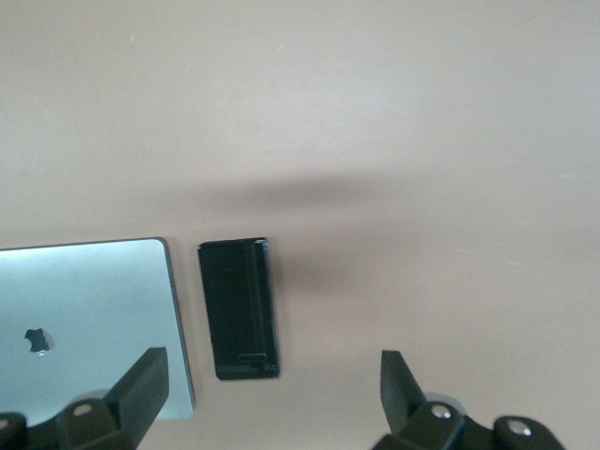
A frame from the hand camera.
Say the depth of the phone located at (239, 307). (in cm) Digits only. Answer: 38.2
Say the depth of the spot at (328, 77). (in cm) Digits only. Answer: 33.8
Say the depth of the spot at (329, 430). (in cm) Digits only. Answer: 42.1
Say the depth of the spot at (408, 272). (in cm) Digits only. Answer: 37.8
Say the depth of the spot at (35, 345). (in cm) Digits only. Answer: 39.4
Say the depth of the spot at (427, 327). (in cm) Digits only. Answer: 39.0
